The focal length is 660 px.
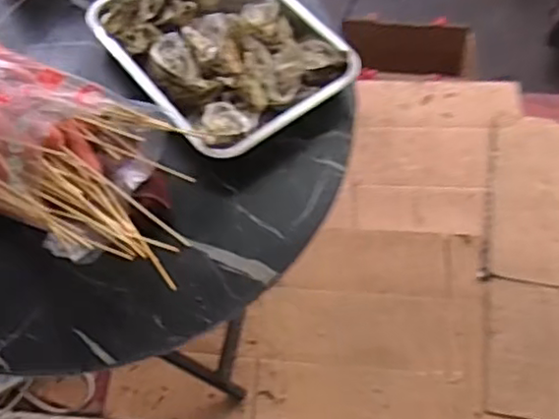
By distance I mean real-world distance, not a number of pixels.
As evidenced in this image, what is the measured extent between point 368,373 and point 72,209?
0.887m

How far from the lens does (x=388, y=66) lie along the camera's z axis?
199.6 cm

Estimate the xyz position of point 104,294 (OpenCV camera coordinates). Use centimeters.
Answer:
(-21.5, 10.4, 80.1)

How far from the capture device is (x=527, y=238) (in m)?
1.577

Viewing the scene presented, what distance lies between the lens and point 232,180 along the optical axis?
0.867m

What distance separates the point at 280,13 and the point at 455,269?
0.833 meters

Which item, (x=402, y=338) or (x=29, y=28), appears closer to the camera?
(x=29, y=28)

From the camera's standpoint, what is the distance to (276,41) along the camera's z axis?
3.051ft

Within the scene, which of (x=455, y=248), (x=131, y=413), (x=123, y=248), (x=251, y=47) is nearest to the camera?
(x=123, y=248)

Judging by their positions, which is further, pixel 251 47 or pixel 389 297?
pixel 389 297

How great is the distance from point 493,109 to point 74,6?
1.106 m

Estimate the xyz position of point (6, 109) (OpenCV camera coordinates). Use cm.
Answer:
(-32.6, -11.9, 76.4)

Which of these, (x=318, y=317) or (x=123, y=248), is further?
(x=318, y=317)

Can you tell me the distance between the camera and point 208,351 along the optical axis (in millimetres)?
1408

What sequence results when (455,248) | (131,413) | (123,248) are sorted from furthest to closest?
(455,248)
(131,413)
(123,248)

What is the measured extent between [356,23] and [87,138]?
4.211 ft

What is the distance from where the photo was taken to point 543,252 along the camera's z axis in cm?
156.6

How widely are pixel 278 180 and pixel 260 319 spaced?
0.674 meters

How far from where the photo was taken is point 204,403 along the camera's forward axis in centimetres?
143.4

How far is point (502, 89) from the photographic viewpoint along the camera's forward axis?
1728 millimetres

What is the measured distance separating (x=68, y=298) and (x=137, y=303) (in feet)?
0.288

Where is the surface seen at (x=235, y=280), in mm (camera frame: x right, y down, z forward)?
(-54, 87, 808)

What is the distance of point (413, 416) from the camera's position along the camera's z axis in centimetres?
142.3
